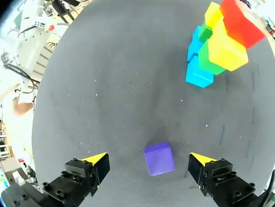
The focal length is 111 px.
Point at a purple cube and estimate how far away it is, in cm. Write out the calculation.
Pixel: (159, 159)
Edge pixels: (146, 162), (173, 155)
Apparent span = √((173 - 146)² + (162 - 155)²) = 28 px
Physical span ≈ 3.0 cm
Distance = focal length × physical span / apparent span = 111 × 3.0 / 28 = 11.9 cm
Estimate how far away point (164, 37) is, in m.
0.152
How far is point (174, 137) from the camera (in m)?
0.146
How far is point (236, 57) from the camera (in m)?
0.067
